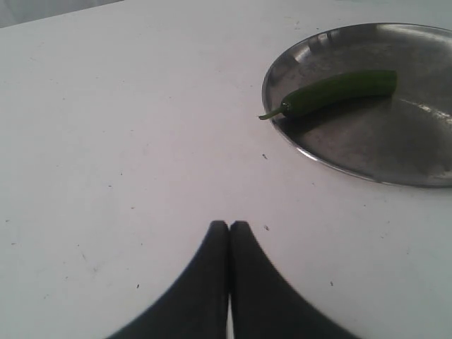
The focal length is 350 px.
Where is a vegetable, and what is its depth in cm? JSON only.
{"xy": [339, 87], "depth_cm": 33.9}
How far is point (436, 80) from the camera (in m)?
0.362
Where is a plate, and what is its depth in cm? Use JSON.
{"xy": [395, 141], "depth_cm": 31.7}
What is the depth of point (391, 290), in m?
0.223
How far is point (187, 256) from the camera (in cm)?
25.7
